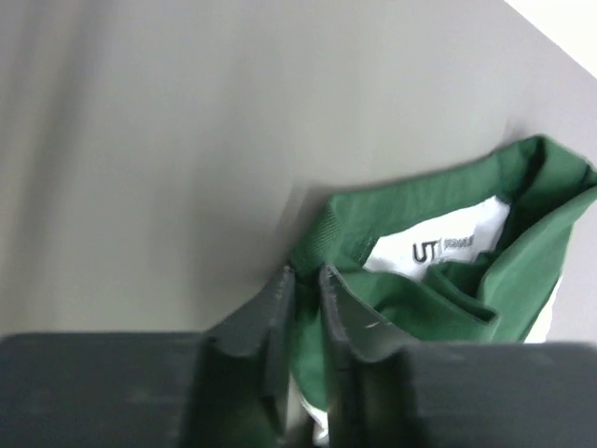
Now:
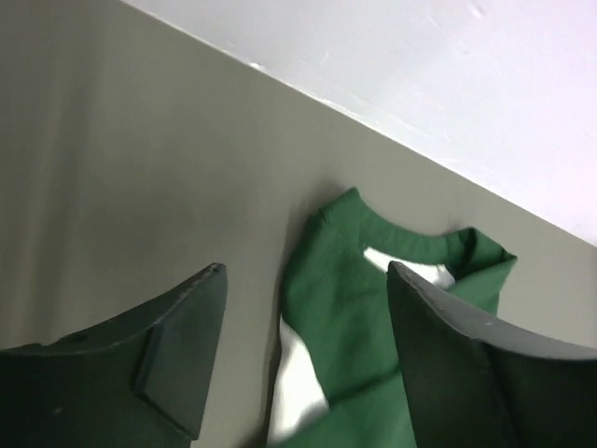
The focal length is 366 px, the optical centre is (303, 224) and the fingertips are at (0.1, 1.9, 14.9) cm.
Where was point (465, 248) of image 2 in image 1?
[529, 165]
